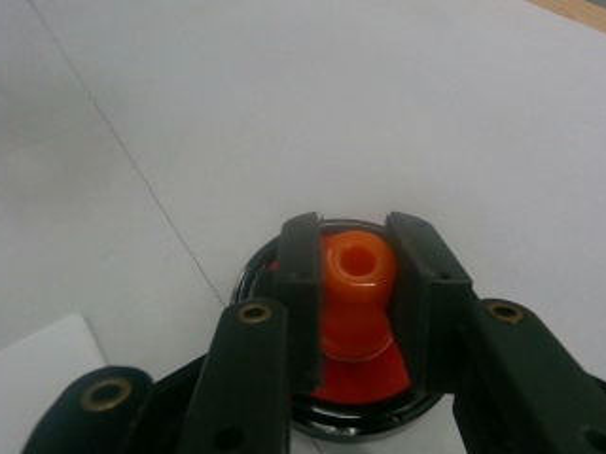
the spot at pixel x=447, y=314 camera depth - 7 centimeters.
the spot at pixel x=500, y=250 ↔ the spot at pixel x=105, y=252 distance - 14 centimeters.
the spot at pixel x=444, y=203 depth (from camera) - 16 centimeters.
the spot at pixel x=500, y=250 camera distance - 15 centimeters.
